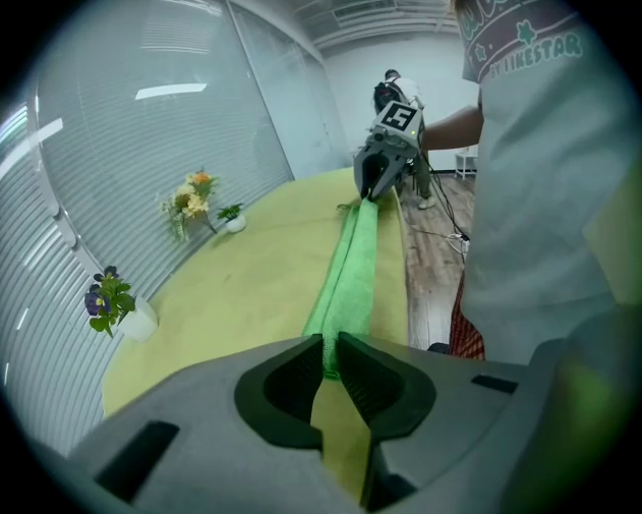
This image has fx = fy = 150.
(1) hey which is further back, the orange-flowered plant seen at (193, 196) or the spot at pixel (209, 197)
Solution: That would be the spot at pixel (209, 197).
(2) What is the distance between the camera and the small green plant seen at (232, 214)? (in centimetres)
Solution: Maybe 40.0 cm.
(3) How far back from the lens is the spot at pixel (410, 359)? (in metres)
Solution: About 0.062 m from the camera.
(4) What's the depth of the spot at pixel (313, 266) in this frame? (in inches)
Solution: Approximately 8.3 in.
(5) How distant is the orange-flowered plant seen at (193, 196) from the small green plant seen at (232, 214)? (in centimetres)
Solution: About 16.1 cm apart.
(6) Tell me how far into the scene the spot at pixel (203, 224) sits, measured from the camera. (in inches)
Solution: The camera is 18.8 in from the spot at pixel (203, 224).
